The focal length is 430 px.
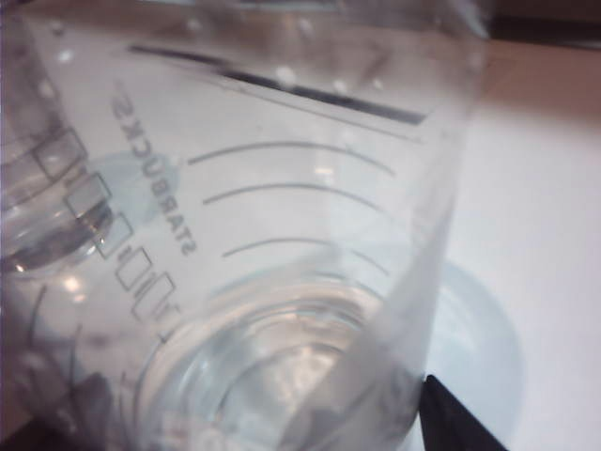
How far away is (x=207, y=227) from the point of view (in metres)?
0.237

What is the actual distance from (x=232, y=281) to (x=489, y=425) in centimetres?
12.0

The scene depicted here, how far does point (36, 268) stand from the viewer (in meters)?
0.218

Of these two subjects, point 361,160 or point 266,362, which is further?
point 361,160

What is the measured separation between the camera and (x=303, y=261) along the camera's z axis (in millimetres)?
205

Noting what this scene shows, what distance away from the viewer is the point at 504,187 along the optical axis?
0.677ft

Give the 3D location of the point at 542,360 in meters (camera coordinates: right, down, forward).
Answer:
(0.077, 0.045, 0.141)

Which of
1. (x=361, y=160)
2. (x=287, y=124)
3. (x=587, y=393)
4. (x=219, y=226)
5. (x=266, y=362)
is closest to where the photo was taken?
(x=587, y=393)

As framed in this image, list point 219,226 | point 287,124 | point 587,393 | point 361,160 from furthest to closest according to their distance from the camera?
point 287,124 → point 361,160 → point 219,226 → point 587,393

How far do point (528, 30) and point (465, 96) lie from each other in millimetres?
93

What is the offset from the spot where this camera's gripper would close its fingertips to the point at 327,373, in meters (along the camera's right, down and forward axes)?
(0.017, 0.017, 0.059)

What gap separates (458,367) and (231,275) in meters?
0.108

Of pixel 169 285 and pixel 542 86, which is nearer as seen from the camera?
pixel 169 285

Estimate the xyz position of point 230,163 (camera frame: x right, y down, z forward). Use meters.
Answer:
(-0.049, -0.040, 0.279)

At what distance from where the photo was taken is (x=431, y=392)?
0.092 meters

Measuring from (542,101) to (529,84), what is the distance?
0.081 ft

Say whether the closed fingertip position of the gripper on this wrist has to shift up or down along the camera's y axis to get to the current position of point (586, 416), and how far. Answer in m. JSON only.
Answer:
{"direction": "down", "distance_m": 0.020}

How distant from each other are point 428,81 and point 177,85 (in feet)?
0.637

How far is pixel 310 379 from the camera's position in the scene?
15.3cm

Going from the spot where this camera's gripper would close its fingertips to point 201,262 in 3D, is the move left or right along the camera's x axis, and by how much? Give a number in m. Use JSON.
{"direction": "left", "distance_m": 0.044}

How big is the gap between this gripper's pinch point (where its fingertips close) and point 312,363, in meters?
0.067

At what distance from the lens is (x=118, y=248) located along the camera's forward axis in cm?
23.1

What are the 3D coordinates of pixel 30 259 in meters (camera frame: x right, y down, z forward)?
(-0.142, 0.018, 0.221)

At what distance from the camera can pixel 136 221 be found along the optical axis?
0.244 metres

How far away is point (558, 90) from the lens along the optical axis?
0.265 meters

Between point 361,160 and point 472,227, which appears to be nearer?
point 472,227

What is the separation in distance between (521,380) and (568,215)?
0.279 feet
